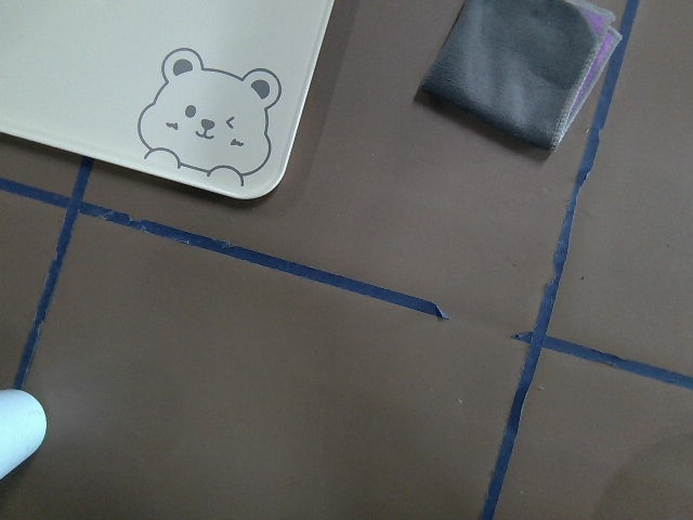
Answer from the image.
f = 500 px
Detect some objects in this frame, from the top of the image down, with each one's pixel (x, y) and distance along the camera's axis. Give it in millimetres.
gray folded cloth: [526, 68]; 402 mm
white bear tray: [209, 94]; 416 mm
white cylinder: [23, 425]; 376 mm

